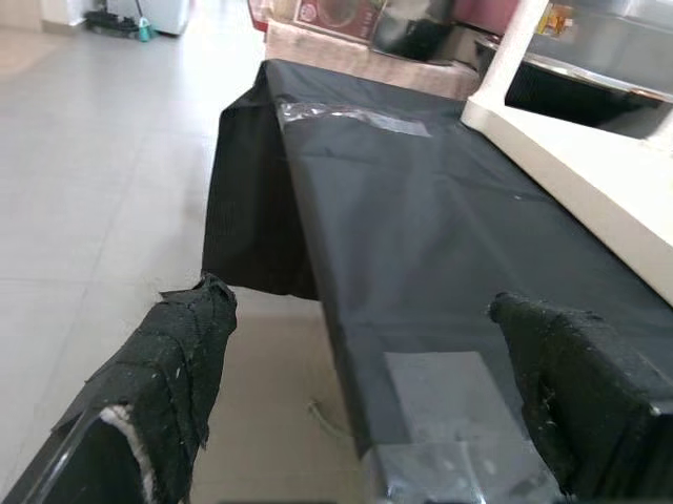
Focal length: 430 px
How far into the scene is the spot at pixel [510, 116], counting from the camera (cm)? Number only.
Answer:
58.7
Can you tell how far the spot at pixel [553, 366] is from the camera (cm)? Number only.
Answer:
7.9
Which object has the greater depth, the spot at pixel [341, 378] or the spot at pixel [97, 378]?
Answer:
spot at pixel [341, 378]
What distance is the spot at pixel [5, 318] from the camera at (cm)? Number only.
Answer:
92.6
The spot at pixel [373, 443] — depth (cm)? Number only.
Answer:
17.1
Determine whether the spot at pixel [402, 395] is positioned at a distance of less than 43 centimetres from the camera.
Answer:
yes
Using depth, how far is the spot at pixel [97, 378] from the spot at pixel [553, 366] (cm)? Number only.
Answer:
7.8
